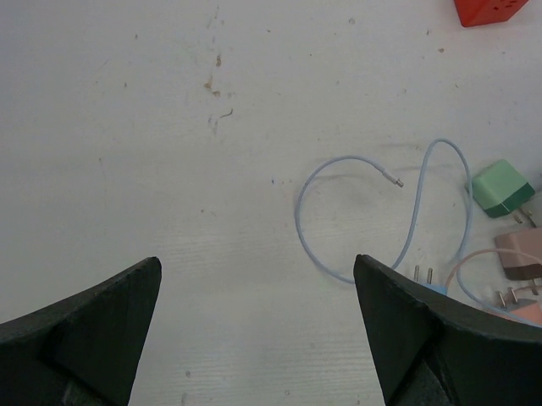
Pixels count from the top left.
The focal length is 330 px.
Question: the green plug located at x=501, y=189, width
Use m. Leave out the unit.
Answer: 0.046

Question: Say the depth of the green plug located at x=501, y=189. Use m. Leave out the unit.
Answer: 0.313

